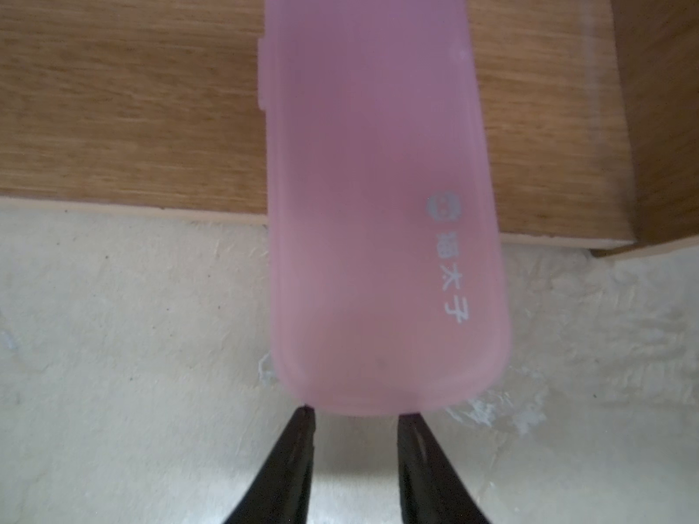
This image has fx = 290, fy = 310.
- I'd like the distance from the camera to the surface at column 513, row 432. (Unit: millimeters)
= 122
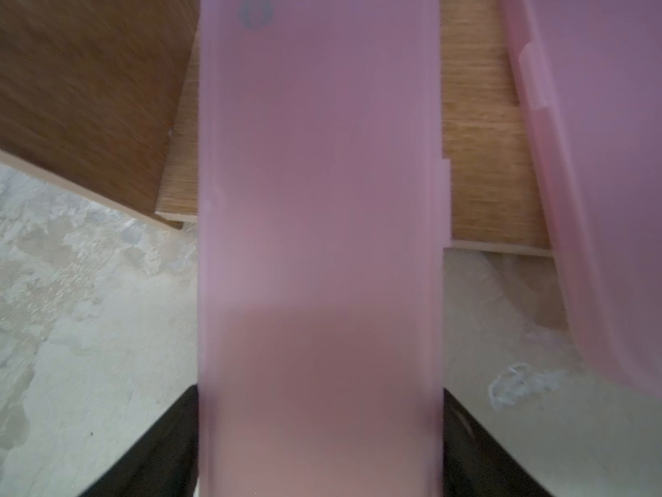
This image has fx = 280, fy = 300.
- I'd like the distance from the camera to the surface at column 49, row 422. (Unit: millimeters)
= 136
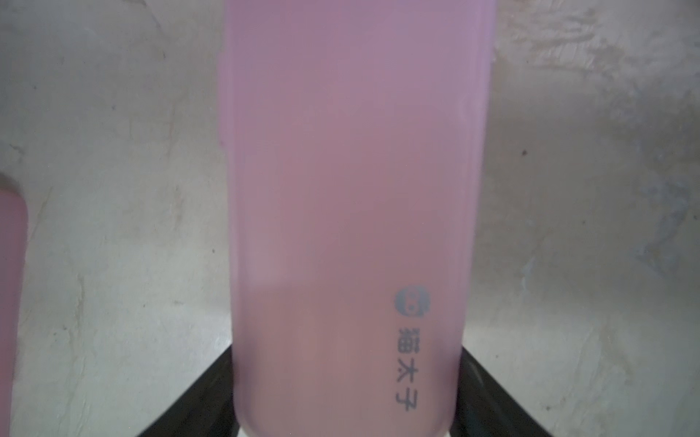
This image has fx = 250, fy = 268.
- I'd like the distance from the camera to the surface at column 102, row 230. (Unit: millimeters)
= 159
